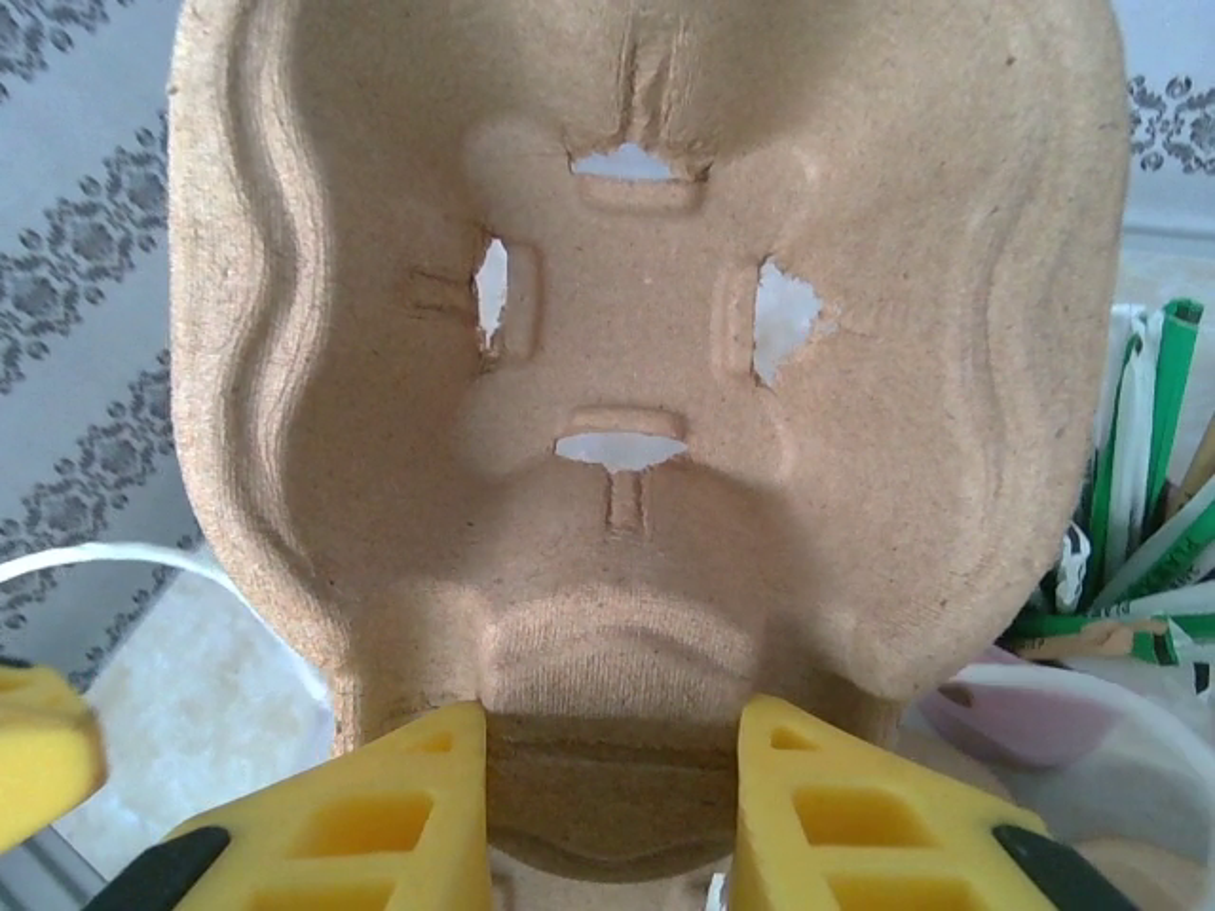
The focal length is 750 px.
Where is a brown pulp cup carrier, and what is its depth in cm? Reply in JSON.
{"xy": [859, 517], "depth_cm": 9.9}
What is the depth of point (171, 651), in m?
0.590
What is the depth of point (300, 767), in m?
0.503
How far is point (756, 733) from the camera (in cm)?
8.0
